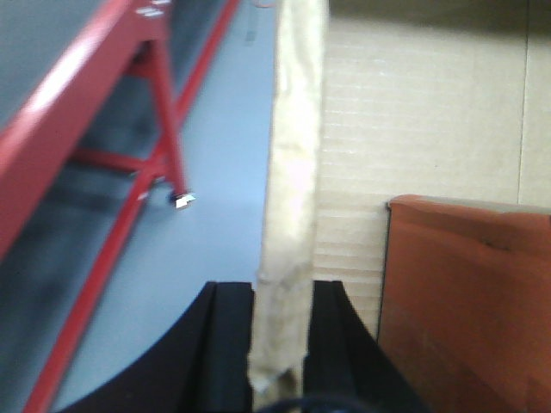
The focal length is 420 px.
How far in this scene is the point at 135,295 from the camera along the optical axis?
1.04 meters

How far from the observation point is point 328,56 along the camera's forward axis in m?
0.26

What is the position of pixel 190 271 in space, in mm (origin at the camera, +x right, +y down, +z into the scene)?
(-182, 207, 1049)

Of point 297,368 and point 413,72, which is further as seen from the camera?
point 413,72

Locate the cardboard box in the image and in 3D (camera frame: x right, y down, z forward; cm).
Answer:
(422, 112), at (9.8, -4.7, 26.6)

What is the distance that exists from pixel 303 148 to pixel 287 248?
0.02 m

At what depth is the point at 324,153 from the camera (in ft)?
0.87

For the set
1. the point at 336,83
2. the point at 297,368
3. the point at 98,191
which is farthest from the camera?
the point at 98,191

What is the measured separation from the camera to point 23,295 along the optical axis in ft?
3.34

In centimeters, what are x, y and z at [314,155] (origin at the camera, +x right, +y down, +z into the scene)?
(1.1, -0.7, 9.1)

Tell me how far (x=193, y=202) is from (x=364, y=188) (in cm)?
83.9

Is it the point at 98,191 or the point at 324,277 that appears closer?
the point at 324,277

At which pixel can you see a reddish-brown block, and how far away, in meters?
(465, 292), 0.270 meters

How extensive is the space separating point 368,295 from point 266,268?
0.661ft

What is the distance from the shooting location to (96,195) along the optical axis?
1.07m

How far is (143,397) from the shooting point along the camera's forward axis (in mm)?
67

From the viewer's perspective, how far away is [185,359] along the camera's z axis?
7.6 centimetres

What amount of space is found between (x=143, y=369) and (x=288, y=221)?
0.04m

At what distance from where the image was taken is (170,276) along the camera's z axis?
3.432 feet
